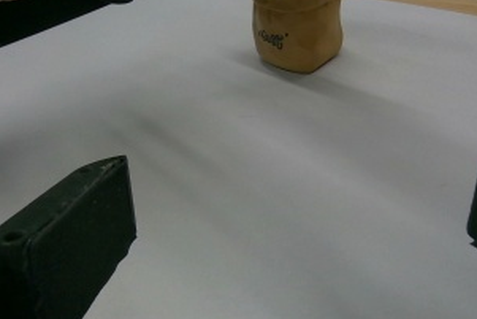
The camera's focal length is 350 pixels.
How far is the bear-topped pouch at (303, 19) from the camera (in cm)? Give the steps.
True size ≈ 7.7 cm
Edge pixels: (252, 21), (339, 19)
Size in the image = √((339 − 252)² + (21 − 19)²) = 87 px
Depth = focal length × true size / size in the image = 350 × 7.7 / 87 = 31.0 cm
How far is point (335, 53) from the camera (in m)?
0.319
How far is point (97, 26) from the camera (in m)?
0.514
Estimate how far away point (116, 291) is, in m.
0.182
